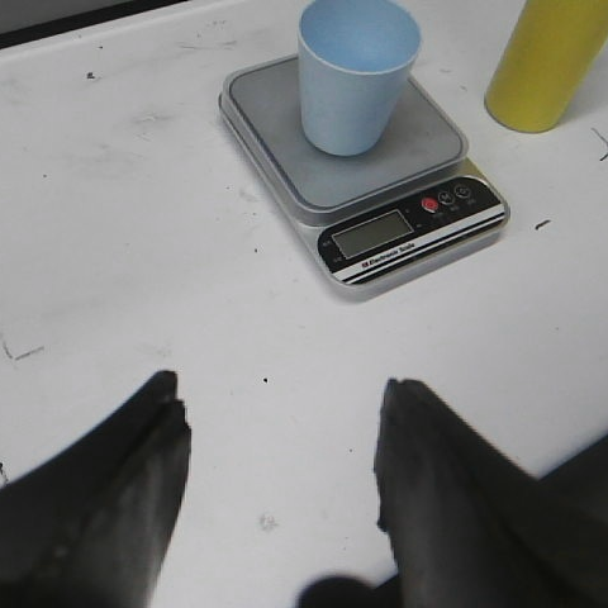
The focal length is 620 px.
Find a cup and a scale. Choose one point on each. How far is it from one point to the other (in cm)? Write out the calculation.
Cup: at (359, 44), depth ≈ 40.9 cm
Scale: at (386, 214), depth ≈ 42.9 cm
Difference across the image ≈ 11.1 cm
Depth difference = 42.9 − 40.9 = 2.0 cm
Total distance = √(difference across the image² + depth difference²) = √(11.1² + 2.0²) = 11.3 cm
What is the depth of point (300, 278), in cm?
42.0
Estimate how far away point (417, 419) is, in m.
0.103
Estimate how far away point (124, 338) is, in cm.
38.6
